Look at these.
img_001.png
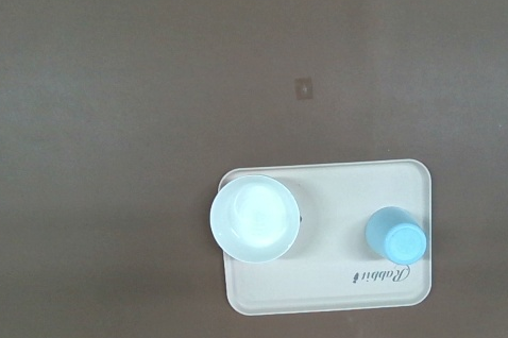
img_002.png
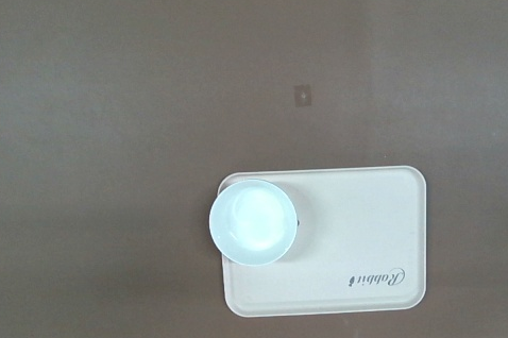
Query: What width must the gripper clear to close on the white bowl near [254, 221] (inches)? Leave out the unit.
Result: 4.7
